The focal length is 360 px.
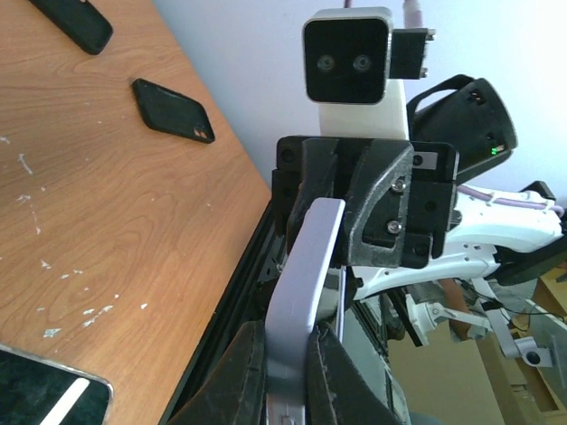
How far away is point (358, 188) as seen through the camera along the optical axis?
149 mm

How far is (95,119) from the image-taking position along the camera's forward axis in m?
0.39

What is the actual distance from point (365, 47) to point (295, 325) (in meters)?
0.14

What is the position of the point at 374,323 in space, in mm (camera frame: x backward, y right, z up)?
(-1036, 268, -325)

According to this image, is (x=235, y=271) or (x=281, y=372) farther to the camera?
(x=235, y=271)

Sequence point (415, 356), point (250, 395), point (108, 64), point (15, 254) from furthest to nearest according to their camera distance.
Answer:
point (415, 356)
point (108, 64)
point (15, 254)
point (250, 395)

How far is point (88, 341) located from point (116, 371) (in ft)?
0.12

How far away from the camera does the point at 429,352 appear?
3.33 metres

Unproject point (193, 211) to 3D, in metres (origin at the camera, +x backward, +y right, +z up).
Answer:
(-0.485, -0.124, 0.002)

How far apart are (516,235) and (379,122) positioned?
28.9 centimetres

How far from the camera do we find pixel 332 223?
0.11 m

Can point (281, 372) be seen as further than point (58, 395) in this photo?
No

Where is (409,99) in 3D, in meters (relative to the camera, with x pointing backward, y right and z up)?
(-0.655, 0.232, 0.210)

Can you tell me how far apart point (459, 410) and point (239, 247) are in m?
3.33

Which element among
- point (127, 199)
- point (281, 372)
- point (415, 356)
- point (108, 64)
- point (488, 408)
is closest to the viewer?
point (281, 372)

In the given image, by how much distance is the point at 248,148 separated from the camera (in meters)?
0.75

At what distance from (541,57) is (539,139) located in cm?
14.6

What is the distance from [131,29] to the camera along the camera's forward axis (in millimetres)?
527

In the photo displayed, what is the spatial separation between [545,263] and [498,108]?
0.953ft

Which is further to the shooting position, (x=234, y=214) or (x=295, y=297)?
(x=234, y=214)

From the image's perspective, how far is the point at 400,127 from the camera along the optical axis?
0.19m

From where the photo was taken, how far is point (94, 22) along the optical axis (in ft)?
1.44

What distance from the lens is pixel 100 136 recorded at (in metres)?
0.39
